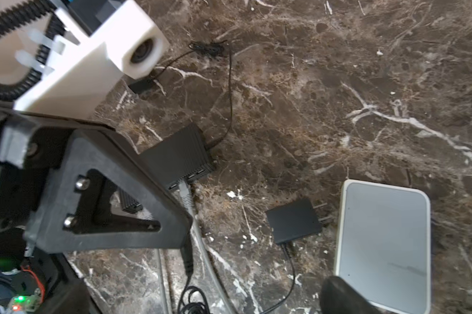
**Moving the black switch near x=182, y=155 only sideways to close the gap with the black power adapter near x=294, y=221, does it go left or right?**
Right.

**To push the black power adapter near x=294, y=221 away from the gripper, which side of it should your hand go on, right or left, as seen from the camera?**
Left.

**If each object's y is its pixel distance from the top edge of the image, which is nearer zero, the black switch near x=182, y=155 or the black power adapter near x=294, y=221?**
The black switch.

